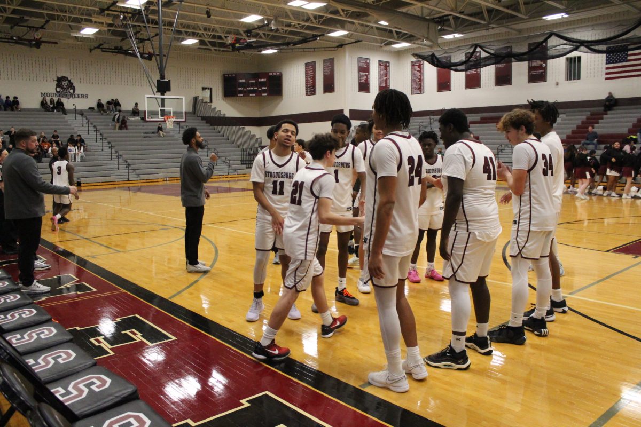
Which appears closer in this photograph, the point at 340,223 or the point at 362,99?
the point at 340,223

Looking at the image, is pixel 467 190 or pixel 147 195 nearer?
pixel 467 190

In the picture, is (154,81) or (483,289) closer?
(483,289)

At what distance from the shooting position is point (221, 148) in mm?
27875

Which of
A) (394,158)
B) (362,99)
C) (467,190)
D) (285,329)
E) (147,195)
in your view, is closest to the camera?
(394,158)

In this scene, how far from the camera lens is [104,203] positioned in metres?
14.5

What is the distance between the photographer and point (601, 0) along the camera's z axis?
60.9ft

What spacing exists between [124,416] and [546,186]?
3315 millimetres

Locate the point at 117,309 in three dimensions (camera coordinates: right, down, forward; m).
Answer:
(-2.03, 0.96, 4.90)

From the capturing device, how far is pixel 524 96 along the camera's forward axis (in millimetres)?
22734

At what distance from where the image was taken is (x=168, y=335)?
423 centimetres

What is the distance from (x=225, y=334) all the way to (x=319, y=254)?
1.15 meters

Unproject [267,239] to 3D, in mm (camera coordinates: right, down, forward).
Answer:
(-485, 236, 4473)

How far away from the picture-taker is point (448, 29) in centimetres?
2173

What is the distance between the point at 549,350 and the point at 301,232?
216 centimetres

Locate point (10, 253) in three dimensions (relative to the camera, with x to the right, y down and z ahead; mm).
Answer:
(-4795, 615, 7582)

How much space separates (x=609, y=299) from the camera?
5062 millimetres

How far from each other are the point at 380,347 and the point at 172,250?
4.76m

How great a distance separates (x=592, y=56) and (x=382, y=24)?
8950 mm

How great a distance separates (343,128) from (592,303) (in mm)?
3067

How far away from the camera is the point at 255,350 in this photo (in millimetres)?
3705

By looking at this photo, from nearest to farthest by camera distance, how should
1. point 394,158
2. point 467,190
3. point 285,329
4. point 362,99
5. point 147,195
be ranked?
1. point 394,158
2. point 467,190
3. point 285,329
4. point 147,195
5. point 362,99

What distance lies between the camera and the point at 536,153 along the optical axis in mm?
3756
